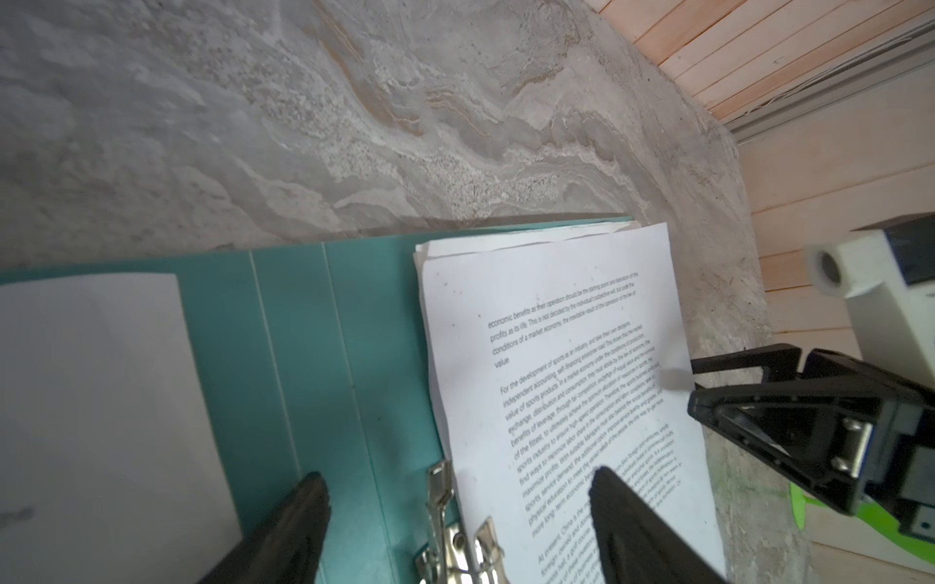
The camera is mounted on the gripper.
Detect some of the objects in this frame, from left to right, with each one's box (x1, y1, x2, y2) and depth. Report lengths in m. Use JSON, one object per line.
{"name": "teal folder", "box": [0, 220, 592, 584], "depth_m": 0.103}
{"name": "metal binder clip", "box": [414, 460, 509, 584], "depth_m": 0.115}
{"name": "white printed paper", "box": [421, 225, 725, 584], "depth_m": 0.168}

